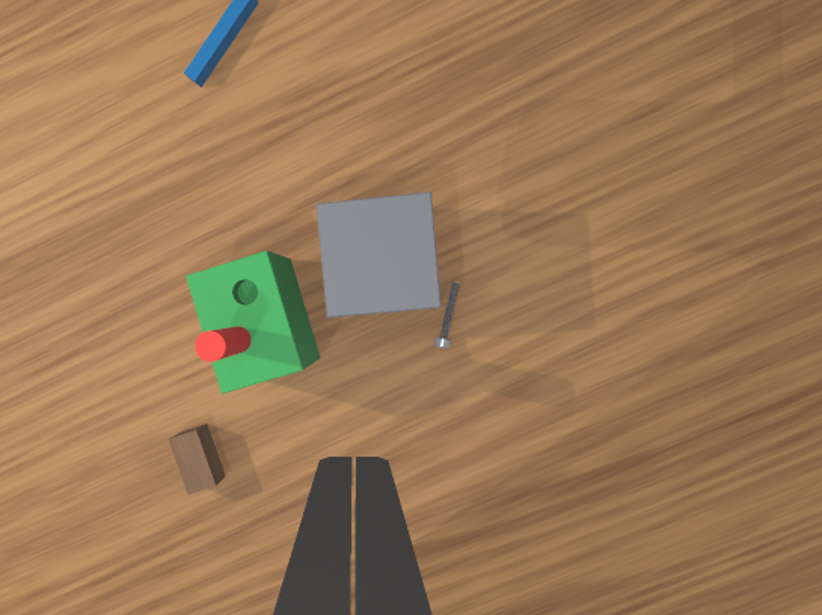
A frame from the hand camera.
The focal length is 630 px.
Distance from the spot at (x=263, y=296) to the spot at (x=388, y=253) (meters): 0.067m
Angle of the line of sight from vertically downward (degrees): 1°
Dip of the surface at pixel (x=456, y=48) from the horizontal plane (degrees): 0°
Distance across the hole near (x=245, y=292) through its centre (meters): 0.013m
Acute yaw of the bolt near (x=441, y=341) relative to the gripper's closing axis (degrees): 78°
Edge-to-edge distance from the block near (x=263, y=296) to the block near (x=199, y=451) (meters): 0.041m
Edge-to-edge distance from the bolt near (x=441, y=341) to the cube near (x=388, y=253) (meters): 0.005m
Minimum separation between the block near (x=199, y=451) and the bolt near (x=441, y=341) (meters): 0.149m
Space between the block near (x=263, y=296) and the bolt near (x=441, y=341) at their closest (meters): 0.069m
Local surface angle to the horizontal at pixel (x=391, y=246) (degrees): 0°
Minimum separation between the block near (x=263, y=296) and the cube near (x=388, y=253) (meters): 0.018m
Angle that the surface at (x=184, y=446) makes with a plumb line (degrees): 90°
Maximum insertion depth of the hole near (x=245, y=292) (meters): 0.010m
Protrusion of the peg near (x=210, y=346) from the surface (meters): 0.046m
